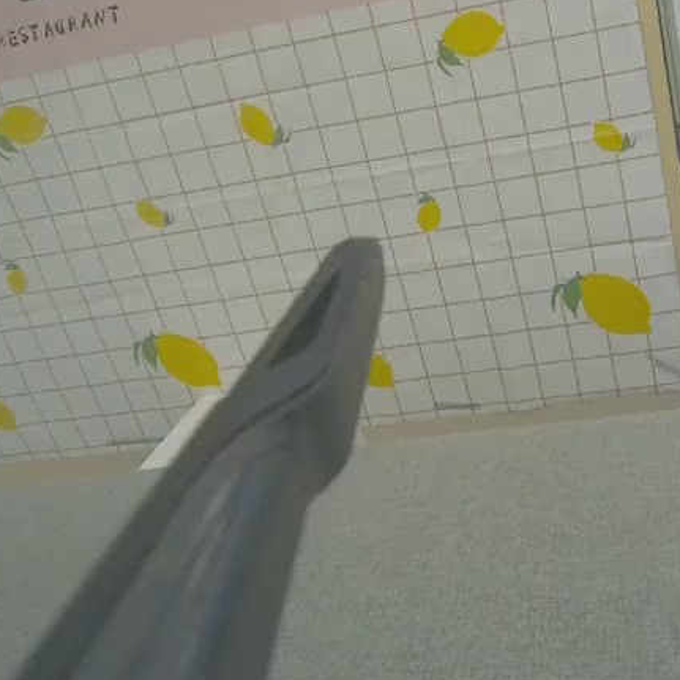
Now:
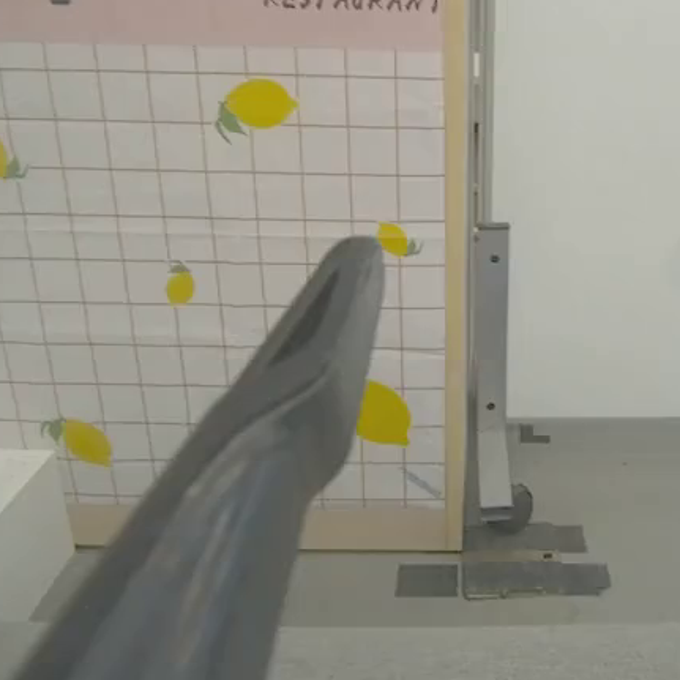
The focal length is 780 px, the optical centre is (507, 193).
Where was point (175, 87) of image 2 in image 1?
[399, 35]
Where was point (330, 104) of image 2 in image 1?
[533, 22]
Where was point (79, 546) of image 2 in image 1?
[377, 464]
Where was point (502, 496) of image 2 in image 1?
out of view
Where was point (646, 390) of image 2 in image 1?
out of view
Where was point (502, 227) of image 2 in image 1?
out of view
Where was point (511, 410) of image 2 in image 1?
out of view
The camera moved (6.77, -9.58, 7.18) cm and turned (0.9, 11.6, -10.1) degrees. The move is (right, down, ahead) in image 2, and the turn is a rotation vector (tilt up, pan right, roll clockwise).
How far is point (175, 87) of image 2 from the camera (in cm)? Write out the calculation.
In image 1: (399, 35)
Lens distortion: small
With the camera's turn undone = (399, 35) rotated by (-0.9, -11.6, 10.1) degrees = (263, 9)
Shift in x = 263 - 175 = 88 px
Pixels from centre = 263 - 507 = -244 px
Depth = (focal length · move right - pixels from centre · move ahead) / shift = (780 · 6.77 - (-244) · 7.18) / 88 = (5280.6 - (-1751.92)) / 88 = 7032.52 / 88 = 79.9 cm
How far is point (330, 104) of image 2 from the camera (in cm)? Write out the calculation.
In image 1: (533, 22)
Lens distortion: small
With the camera's turn undone = (533, 22) rotated by (-0.9, -11.6, 10.1) degrees = (404, 26)
Shift in y = 26 - 104 = -78 px
Pixels from centre = 26 - 193 = -167 px
Depth = (focal length · move down - pixels from centre · move ahead) / shift = (780 · (-9.58) - (-167) · 7.18) / (-78) = (-7472.4 - (-1199.06)) / (-78) = -6273.34 / (-78) = 80.4 cm
